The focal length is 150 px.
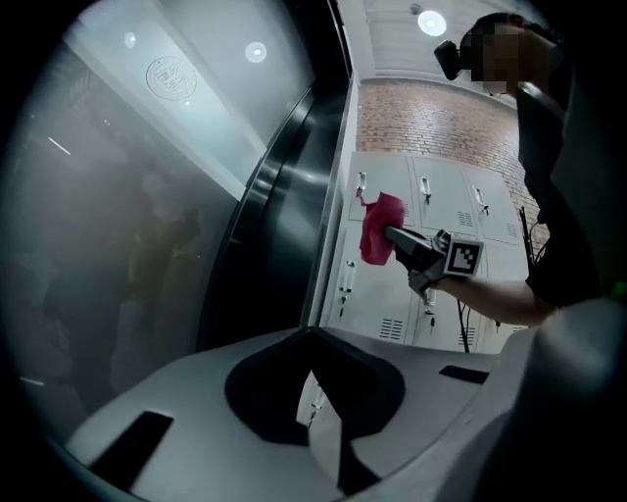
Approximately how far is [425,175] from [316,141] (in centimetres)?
51.3

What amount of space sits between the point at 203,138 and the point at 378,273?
0.627m

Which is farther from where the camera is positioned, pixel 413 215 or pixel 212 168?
pixel 413 215

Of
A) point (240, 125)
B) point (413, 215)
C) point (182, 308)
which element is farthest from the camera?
point (413, 215)

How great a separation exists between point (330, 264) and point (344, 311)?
0.166 m

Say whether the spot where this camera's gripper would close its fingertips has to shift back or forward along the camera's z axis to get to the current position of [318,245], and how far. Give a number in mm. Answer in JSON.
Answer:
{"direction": "forward", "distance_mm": 292}

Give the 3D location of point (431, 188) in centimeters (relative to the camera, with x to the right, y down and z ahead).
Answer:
(51.3, -25.2, 51.4)

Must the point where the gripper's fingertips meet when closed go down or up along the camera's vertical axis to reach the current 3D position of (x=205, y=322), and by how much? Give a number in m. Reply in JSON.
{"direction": "down", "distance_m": 0.139}

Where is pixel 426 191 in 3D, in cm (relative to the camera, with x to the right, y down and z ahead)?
(48.5, -23.6, 51.8)

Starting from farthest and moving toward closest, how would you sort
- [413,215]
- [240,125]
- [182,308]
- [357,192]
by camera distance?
[357,192]
[413,215]
[240,125]
[182,308]

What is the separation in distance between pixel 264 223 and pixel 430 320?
624mm

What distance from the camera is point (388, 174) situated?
599 millimetres

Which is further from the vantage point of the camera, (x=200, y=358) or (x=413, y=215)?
(x=413, y=215)

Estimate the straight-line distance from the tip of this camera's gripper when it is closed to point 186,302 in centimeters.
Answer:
35.2

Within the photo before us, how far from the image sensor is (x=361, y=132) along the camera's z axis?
4.371 ft

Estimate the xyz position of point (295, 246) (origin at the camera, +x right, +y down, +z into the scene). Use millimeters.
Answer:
(-48, -1, 405)

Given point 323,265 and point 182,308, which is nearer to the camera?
point 182,308

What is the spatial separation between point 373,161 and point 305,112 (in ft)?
1.529

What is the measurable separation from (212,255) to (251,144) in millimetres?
359

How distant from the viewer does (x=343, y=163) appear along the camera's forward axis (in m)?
0.593

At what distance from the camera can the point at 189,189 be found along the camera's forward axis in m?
0.258

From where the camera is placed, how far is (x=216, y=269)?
1.124 feet

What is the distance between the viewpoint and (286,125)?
0.525 meters

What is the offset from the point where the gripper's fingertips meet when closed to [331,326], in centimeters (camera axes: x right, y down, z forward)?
(5.3, 20.2, 33.4)

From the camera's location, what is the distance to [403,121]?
1244mm

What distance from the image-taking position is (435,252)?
209 millimetres

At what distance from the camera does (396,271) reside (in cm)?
45.5
